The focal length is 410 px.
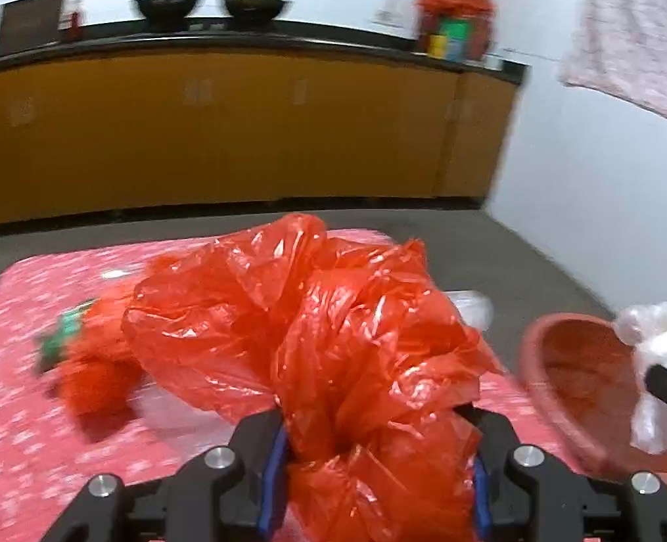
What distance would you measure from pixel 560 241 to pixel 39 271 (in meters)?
1.870

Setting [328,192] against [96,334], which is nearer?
[96,334]

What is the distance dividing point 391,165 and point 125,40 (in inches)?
50.85

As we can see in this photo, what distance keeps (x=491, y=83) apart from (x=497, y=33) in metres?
0.473

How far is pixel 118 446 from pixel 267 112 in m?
1.480

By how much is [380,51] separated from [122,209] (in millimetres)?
1260

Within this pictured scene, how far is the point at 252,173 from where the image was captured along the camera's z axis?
5.378ft

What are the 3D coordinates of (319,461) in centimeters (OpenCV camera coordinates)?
(-0.4, 4.7, 9.1)

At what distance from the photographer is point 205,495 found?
64mm

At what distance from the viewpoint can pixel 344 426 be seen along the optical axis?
3.58 inches

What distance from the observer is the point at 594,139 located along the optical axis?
1381 mm

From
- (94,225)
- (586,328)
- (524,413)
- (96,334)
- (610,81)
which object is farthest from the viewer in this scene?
(94,225)

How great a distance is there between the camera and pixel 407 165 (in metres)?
1.839

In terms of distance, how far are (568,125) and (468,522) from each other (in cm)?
189.4

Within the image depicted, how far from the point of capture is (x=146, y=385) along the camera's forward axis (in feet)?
0.900

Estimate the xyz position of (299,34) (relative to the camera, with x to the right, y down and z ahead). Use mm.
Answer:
(-199, -1216, 1823)

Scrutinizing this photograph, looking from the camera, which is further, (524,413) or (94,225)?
(94,225)

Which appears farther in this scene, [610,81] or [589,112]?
[589,112]

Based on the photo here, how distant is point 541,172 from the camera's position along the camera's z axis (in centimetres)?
169.9

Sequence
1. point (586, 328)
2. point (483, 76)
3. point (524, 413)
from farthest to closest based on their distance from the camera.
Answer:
point (483, 76)
point (586, 328)
point (524, 413)

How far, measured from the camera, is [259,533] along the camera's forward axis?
0.061 meters

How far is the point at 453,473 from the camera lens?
0.077m

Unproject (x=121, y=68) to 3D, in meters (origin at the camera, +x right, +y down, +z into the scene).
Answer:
(-0.810, -0.754, 1.225)
